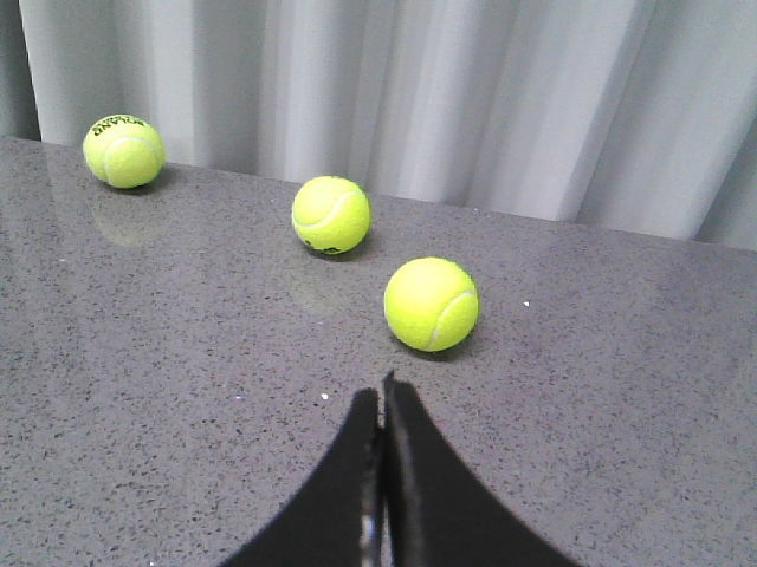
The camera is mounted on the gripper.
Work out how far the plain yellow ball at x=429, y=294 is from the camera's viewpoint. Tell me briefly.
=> 389 millimetres from the camera.
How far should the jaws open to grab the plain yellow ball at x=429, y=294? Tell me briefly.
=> About 65 millimetres.
